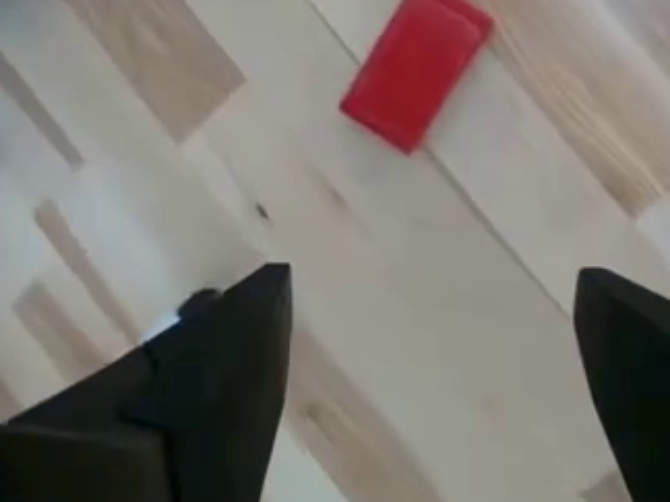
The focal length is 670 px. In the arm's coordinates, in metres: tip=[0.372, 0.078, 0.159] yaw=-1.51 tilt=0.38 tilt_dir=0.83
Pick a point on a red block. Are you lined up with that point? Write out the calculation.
Red block: at (416, 60)
Going straight down, the gripper lands at: (510, 189)
Offset right in the picture: about -0.035 m
Offset up in the picture: about 0.050 m
Picture right, in the arm's axes = (cos(yaw), sin(yaw)) = (cos(-1.51), sin(-1.51)) = (0.061, -0.998)
Picture up, in the arm's axes = (-sin(yaw), cos(yaw)) = (0.998, 0.061)
Move = offset right * picture right + offset up * picture up = -0.035 * (0.061, -0.998) + 0.050 * (0.998, 0.061) = (0.048, 0.038) m
Goal = tip + move = (0.372, 0.078) + (0.048, 0.038) = (0.420, 0.116) m
Length of the move = sqrt(0.048^2 + 0.038^2) = 0.061 m
Lined up (within 0.02 m)? 0.061 >= 0.02, so no
